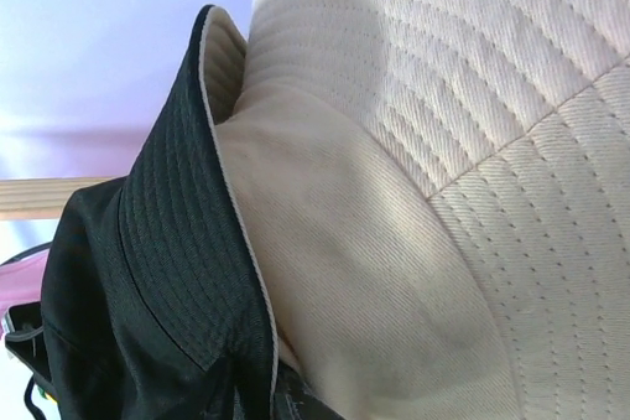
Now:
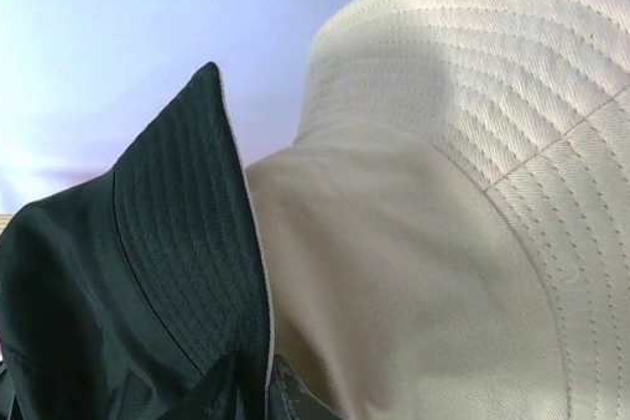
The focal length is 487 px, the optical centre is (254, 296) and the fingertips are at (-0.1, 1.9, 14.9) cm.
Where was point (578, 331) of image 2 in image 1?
[536, 363]
